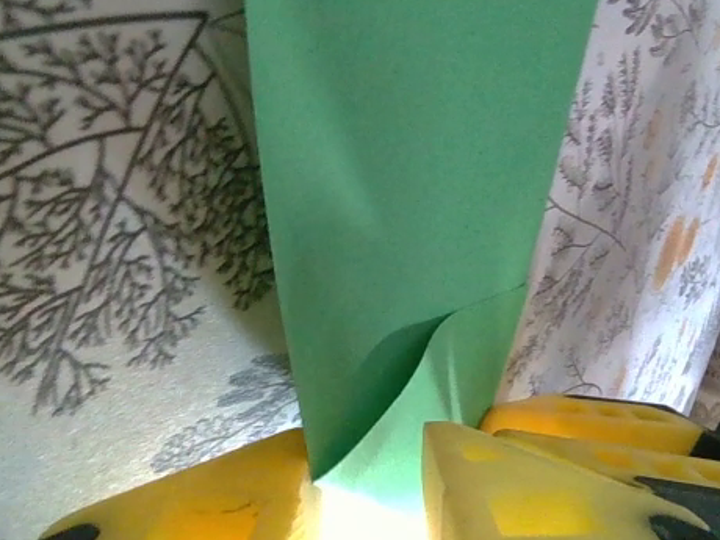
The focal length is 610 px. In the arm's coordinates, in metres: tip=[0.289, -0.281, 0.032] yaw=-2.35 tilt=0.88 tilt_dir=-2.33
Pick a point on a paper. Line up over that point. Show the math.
Paper: pixel (420, 105)
Spot straight below the gripper: (304, 412)
Offset right in the picture ≈ 0.029 m
Offset up in the picture ≈ 0.046 m
Picture right, in the arm's axes = (cos(yaw), sin(yaw)) = (cos(-2.35), sin(-2.35)) = (-0.703, -0.711)
Picture up, in the arm's axes = (-sin(yaw), cos(yaw)) = (0.711, -0.703)
Move = offset right * picture right + offset up * picture up = 0.029 * (-0.703, -0.711) + 0.046 * (0.711, -0.703) = (0.012, -0.053) m
New position = tip + move = (0.289, -0.281) + (0.012, -0.053) = (0.301, -0.334) m
Length of the move = sqrt(0.012^2 + (-0.053)^2) = 0.054 m
Lined up already (within 0.02 m)? 0.054 >= 0.02, so no
